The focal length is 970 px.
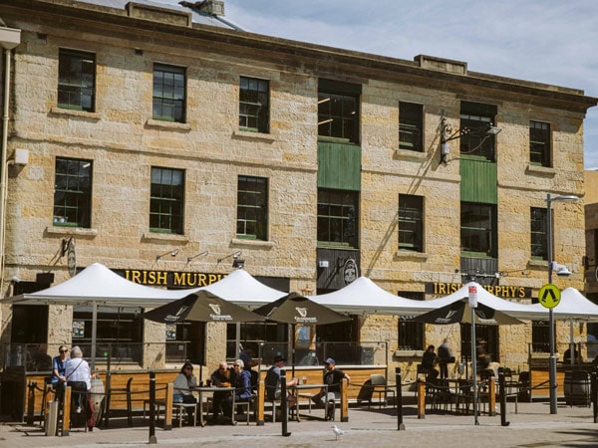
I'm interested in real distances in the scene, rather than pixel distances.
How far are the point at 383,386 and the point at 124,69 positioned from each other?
11149 millimetres

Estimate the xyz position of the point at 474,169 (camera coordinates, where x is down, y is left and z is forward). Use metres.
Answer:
(-1.80, -5.84, 32.19)

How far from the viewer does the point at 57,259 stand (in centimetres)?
2509

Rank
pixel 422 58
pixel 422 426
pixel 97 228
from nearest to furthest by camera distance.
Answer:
pixel 422 426, pixel 97 228, pixel 422 58

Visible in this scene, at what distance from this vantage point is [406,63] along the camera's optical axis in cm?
3108

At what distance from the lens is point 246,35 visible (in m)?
28.1

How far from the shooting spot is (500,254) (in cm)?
3234

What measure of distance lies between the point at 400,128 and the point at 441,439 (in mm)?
15845

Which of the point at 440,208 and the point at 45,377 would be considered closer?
the point at 45,377

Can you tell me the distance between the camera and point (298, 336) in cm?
2833

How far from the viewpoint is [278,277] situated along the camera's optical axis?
2834cm

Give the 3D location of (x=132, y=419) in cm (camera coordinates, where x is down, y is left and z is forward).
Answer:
(407, 347, 2019)

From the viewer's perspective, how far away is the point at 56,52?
25609 mm

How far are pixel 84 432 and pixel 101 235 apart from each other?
879 centimetres

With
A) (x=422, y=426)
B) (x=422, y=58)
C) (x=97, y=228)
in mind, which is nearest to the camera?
(x=422, y=426)

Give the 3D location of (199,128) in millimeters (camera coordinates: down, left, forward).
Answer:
(-2702, 2815, 27547)

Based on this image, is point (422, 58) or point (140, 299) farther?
point (422, 58)

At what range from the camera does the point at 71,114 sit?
84.2ft

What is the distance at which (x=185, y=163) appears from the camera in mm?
27234

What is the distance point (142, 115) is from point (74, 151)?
221 centimetres

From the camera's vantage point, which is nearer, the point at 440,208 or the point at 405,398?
the point at 405,398

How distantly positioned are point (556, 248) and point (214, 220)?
1302cm

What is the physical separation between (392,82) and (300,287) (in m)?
7.33
